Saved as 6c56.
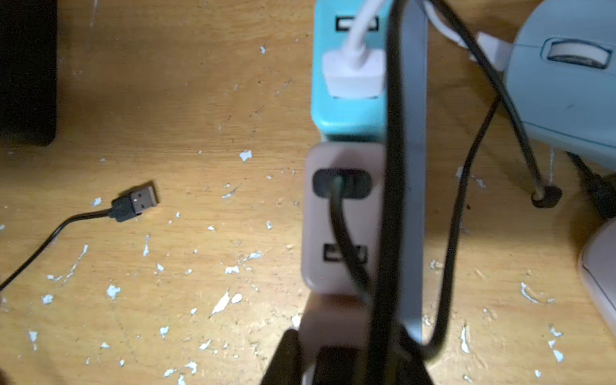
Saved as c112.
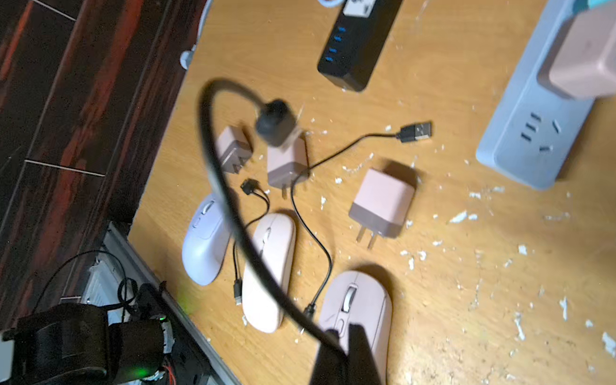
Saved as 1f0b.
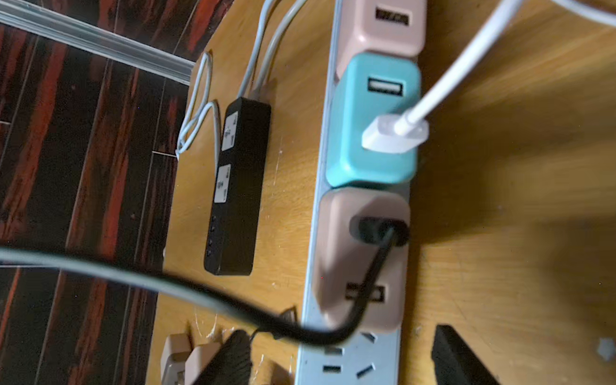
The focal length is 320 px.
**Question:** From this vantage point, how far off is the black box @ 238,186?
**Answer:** Roughly 12 in from the viewpoint.

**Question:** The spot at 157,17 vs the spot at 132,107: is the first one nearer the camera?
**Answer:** yes

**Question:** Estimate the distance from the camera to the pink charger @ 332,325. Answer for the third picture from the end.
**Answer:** Depth: 3 in.

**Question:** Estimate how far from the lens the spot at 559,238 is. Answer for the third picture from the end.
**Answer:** 6 in or so.

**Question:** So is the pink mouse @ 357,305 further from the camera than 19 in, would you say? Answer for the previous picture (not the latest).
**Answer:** no

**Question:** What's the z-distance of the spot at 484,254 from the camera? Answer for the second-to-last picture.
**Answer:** Estimated at 9 in.

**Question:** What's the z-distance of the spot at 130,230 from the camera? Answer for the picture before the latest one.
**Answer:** About 24 in from the camera.

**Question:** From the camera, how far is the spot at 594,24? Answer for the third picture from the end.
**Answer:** 4 in from the camera.

